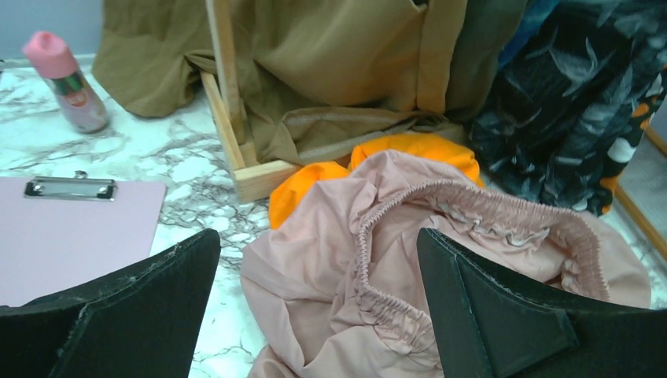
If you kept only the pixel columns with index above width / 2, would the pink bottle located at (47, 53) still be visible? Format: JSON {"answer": "no"}
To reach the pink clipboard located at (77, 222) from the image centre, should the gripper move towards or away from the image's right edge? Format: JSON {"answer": "away from"}
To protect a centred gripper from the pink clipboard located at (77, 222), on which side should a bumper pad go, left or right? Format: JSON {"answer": "left"}
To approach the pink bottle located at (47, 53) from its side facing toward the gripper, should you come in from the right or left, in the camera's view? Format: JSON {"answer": "right"}
